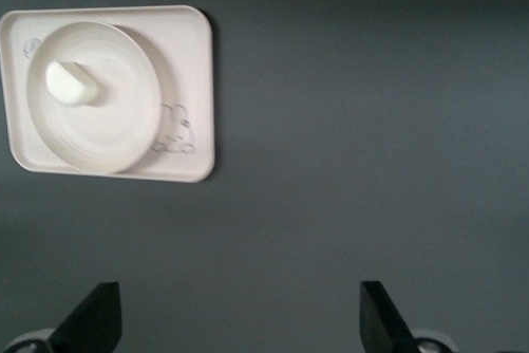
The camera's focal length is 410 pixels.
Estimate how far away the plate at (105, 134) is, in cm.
54.6
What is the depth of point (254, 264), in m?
0.549
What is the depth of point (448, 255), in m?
0.494
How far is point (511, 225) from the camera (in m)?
0.472
